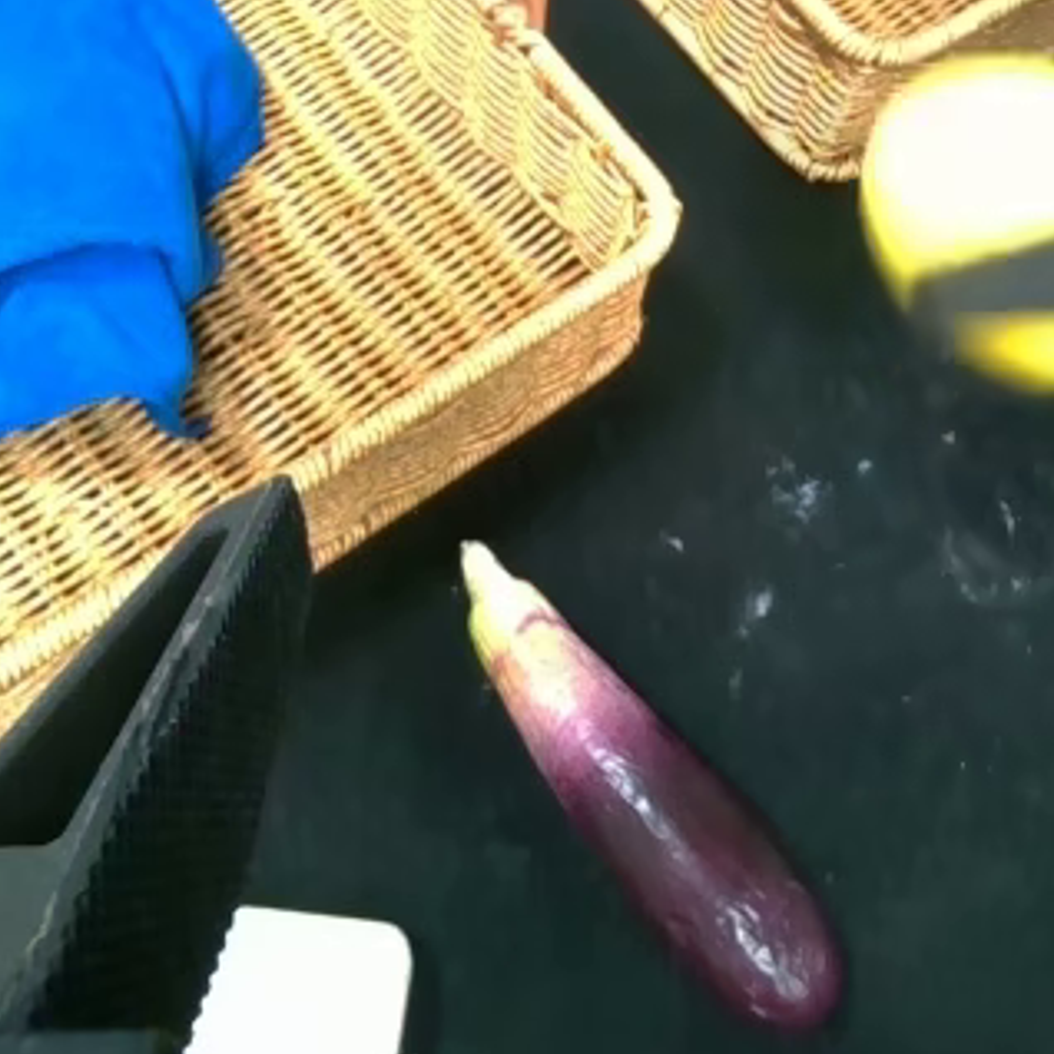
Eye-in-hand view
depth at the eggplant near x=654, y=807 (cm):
30
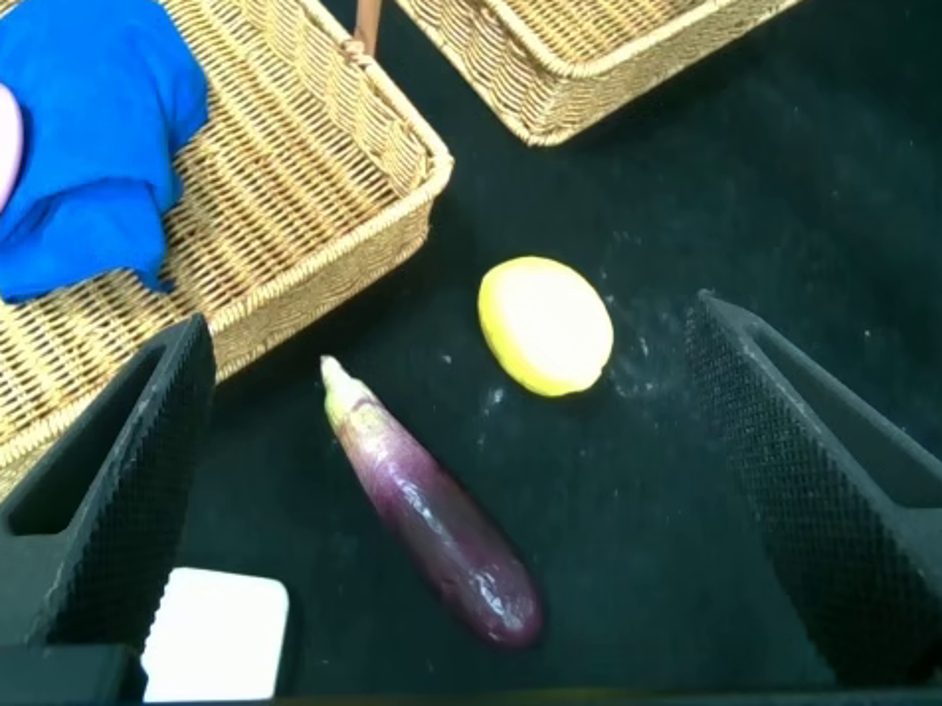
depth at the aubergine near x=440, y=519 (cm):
30
